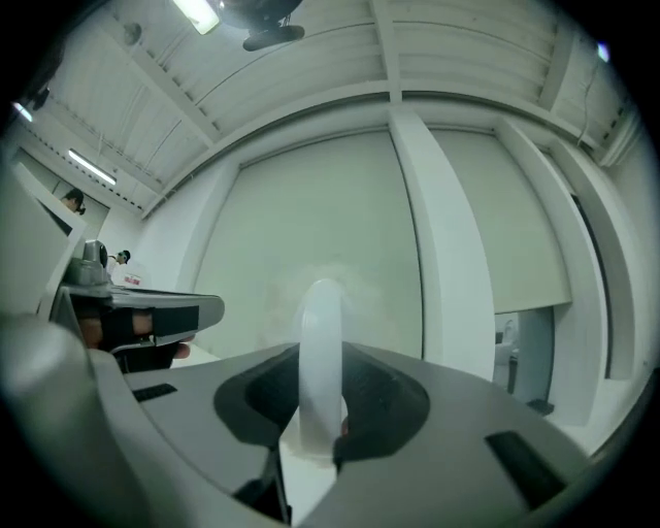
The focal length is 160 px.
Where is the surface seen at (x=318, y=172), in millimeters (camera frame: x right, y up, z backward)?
(-63, 705, -1070)

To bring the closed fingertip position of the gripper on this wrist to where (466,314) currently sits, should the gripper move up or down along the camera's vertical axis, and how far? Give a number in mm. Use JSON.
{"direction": "down", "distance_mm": 108}

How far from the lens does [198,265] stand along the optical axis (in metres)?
1.145

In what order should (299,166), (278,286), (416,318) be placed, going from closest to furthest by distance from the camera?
(416,318) < (278,286) < (299,166)

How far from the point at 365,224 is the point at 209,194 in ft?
4.821

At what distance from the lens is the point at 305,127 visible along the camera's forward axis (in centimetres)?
112.7

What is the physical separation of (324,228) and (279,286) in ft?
1.365

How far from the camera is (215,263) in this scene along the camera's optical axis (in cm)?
110.7

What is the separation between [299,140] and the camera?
4.124 ft

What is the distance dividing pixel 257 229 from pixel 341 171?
736 millimetres

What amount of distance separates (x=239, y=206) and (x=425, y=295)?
1.518 m

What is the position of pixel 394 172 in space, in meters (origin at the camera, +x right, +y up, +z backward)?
(0.437, 0.600, -0.866)

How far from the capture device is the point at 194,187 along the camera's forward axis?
1.510 meters

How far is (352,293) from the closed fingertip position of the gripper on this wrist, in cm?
63.0

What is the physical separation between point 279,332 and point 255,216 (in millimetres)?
882

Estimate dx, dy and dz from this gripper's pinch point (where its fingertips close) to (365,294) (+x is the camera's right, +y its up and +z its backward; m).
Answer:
(0.186, -0.077, -0.589)

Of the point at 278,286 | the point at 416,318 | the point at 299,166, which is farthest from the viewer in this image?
the point at 299,166

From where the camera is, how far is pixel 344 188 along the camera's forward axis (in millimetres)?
943

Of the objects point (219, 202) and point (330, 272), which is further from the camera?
point (219, 202)

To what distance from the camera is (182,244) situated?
1.102 m

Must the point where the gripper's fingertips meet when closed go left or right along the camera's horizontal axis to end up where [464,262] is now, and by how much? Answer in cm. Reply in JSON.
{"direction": "right", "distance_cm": 50.9}

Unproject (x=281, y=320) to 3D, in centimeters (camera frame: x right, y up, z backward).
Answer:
(-23.8, -28.4, -77.6)

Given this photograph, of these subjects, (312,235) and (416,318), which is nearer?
(416,318)

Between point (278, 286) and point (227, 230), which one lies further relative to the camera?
point (227, 230)

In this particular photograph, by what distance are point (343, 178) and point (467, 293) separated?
954 mm

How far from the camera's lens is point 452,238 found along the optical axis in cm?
50.1

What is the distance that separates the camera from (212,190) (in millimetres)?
1239
